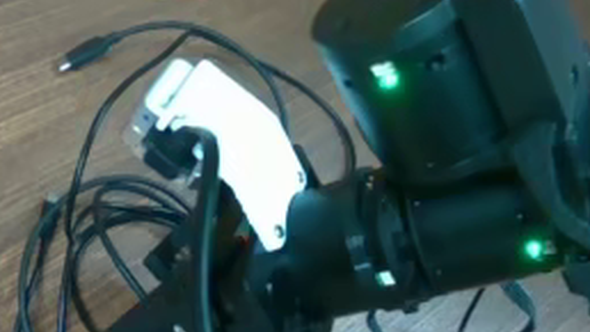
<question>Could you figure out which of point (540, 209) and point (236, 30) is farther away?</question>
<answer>point (236, 30)</answer>
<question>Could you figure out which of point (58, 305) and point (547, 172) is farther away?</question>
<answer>point (58, 305)</answer>
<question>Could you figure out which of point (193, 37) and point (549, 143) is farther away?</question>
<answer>point (193, 37)</answer>
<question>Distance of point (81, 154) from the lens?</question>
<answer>422 millimeters</answer>
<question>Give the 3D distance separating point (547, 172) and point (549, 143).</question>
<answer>9 millimeters</answer>
